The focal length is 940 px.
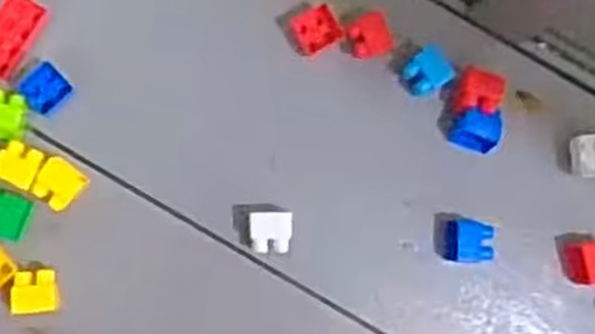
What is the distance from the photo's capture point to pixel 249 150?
46.8 centimetres

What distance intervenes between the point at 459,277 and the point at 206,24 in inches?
6.92

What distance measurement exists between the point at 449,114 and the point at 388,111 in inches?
1.18

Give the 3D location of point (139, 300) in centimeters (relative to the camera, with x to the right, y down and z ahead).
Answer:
(-7.6, 6.4, 45.3)

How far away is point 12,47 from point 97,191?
0.080 m

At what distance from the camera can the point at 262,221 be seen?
1.457 feet

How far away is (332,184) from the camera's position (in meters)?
0.470

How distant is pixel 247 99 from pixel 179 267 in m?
0.088

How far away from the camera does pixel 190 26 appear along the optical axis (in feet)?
1.518

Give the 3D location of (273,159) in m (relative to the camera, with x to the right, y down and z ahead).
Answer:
(-0.012, -0.004, 0.469)

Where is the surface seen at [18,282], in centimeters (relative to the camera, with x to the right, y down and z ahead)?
(-12.8, 5.3, 43.1)

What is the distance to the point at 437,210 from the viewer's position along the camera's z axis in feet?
1.539

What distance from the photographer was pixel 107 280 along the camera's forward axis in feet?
1.481

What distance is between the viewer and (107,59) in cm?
45.4

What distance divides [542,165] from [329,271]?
4.68 inches

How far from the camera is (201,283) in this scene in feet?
1.501

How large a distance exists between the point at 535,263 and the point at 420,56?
119mm

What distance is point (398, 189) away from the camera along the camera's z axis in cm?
47.1
